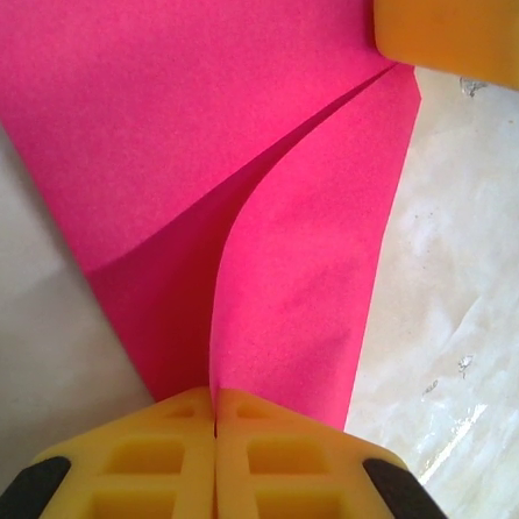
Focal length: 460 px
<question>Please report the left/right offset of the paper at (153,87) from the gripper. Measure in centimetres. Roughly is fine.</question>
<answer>1 cm to the left</answer>
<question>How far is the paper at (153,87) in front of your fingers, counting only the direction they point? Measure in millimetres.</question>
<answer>14 mm</answer>
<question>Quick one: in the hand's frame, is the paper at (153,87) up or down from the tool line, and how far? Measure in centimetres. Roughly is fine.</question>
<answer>6 cm up</answer>
